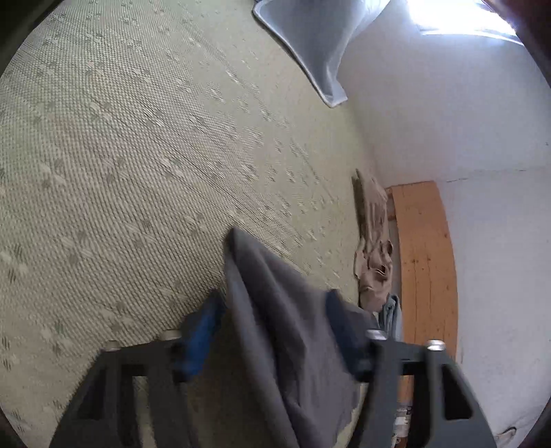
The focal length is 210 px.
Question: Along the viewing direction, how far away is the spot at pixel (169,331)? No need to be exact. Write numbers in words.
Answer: Three inches.

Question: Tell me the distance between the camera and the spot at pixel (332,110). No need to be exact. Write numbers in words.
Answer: Seventeen inches.

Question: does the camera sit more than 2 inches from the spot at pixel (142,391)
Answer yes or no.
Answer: Yes.

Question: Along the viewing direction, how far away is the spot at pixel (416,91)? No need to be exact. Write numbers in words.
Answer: Twenty-eight inches.

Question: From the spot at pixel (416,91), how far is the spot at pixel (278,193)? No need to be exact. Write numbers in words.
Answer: Forty-six inches.

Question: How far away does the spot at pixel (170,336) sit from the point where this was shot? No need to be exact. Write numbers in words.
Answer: Three inches.

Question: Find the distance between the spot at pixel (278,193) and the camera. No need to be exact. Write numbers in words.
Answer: Seven inches.

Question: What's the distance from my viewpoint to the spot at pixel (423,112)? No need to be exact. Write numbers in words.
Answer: Thirty-two inches.

